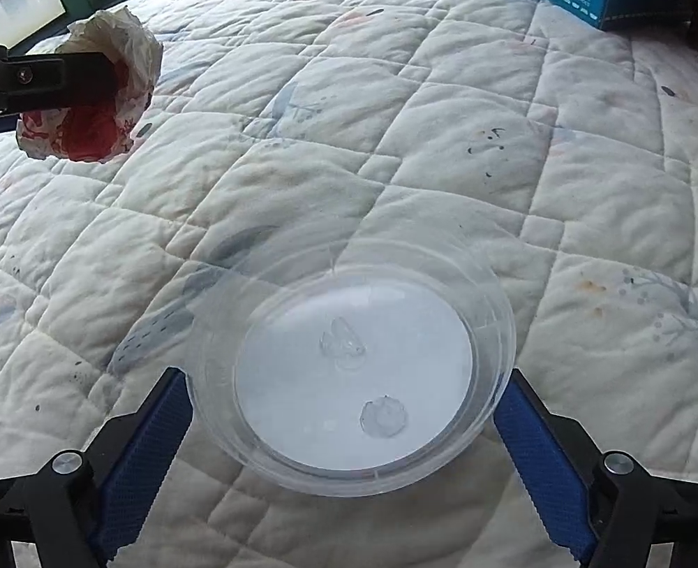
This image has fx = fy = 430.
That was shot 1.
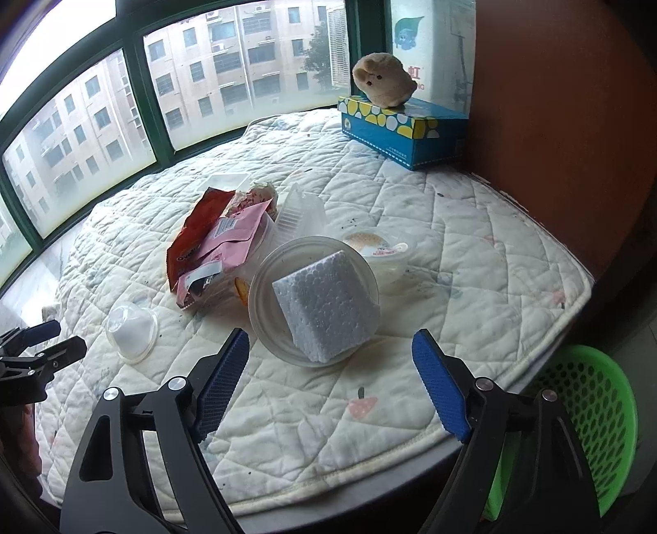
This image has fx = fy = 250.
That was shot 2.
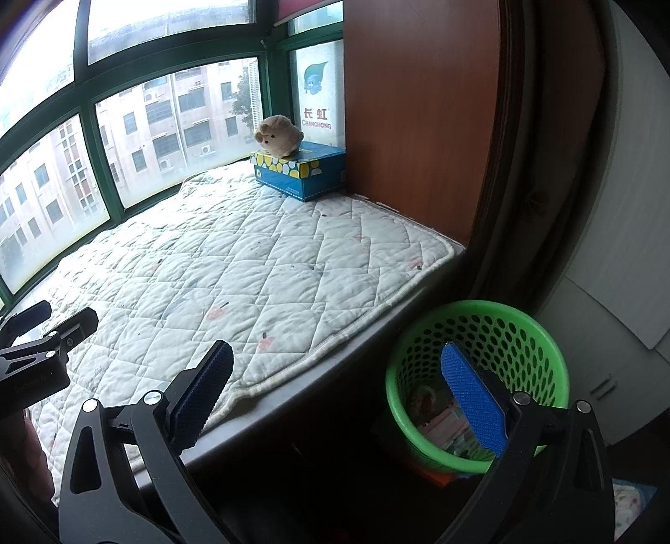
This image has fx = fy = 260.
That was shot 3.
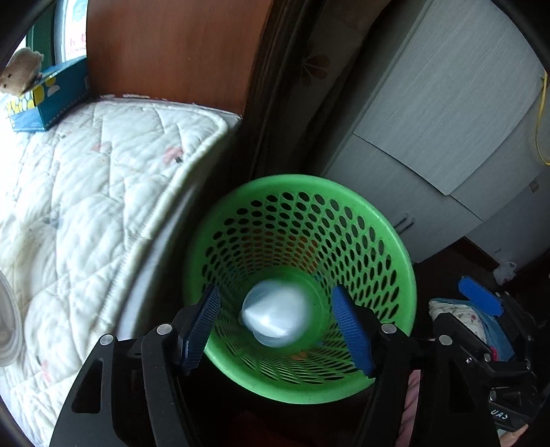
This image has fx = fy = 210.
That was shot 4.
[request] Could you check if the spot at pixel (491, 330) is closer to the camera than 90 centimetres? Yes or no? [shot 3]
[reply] yes
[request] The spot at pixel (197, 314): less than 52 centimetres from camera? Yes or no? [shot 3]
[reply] yes
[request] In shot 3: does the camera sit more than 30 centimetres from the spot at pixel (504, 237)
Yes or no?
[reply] yes
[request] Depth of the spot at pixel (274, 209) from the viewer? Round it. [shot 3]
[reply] 52 centimetres or so.
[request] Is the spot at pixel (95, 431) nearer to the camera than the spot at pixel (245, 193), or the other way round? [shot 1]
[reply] The spot at pixel (95, 431) sits closer.
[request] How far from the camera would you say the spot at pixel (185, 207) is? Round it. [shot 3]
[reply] It's 58 centimetres away.
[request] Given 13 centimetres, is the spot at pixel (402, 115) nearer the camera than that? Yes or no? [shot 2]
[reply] no
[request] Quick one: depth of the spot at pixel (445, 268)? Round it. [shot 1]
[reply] It's about 16 centimetres away.
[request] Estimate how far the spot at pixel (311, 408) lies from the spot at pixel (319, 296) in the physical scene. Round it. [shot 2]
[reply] Looks like 8 centimetres.
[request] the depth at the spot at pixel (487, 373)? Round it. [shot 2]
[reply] 16 centimetres or so.
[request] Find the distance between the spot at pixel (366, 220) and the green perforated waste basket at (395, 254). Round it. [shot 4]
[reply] It comes to 6 centimetres.
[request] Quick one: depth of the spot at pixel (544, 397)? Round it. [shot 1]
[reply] I'd say 13 centimetres.
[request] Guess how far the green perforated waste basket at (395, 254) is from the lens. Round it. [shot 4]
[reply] It's 24 centimetres away.
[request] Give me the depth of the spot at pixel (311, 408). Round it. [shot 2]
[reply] Around 16 centimetres.
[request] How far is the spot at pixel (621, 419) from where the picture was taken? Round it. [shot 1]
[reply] Its depth is about 12 centimetres.
